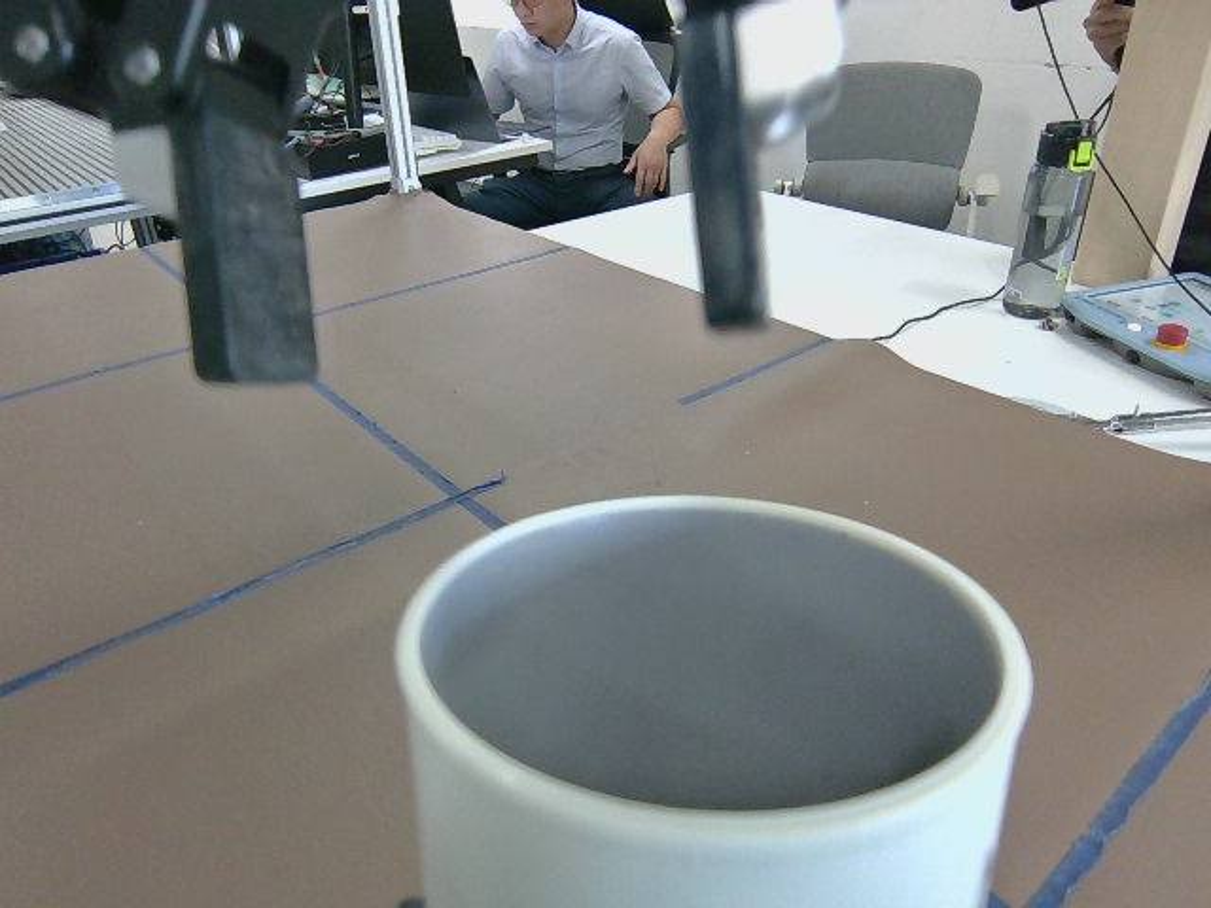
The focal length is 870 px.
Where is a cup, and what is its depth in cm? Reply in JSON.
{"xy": [678, 700], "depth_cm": 13.8}
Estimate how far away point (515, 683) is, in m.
0.131
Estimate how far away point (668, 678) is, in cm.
13.7
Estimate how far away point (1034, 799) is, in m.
0.376
